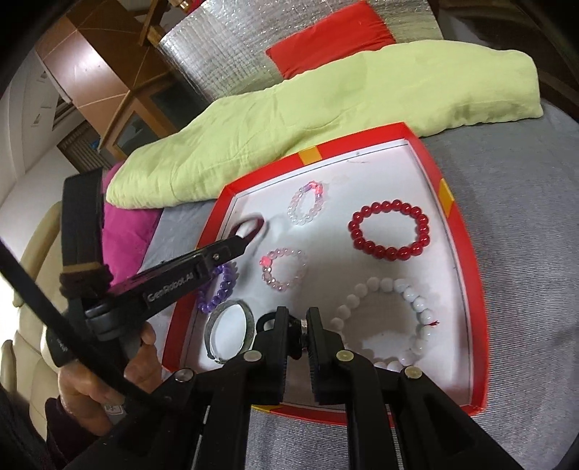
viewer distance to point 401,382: 6.2 cm.
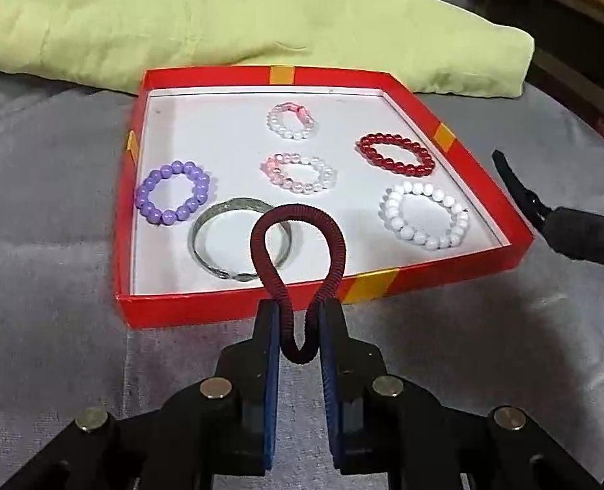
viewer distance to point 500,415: 6.9 cm.
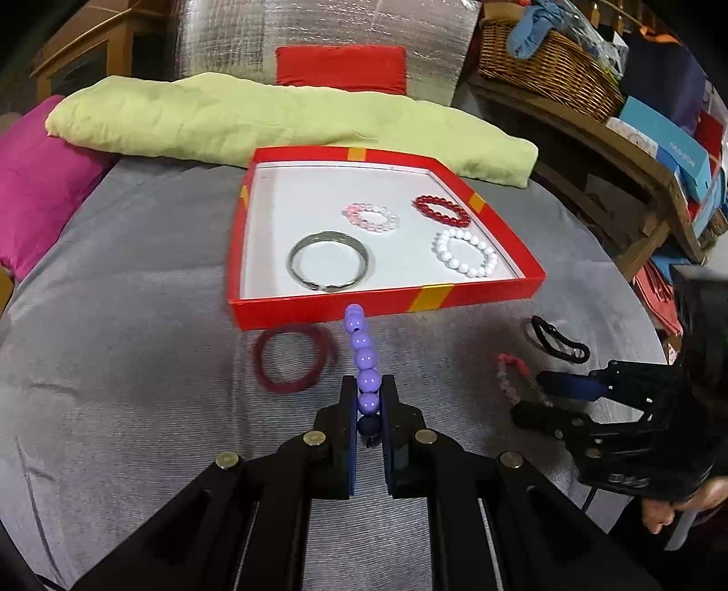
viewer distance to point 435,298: 19.7 cm.
